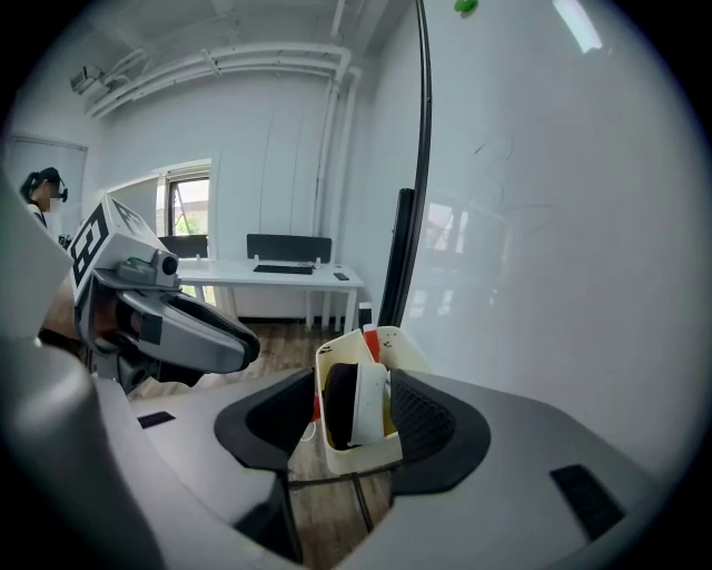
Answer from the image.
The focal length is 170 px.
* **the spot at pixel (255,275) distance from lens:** 43.2 in
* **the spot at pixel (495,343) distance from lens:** 3.3 in
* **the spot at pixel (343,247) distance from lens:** 68.0 in
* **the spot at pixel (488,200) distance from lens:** 3.4 in
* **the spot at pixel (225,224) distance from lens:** 53.9 in
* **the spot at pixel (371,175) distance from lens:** 52.7 in
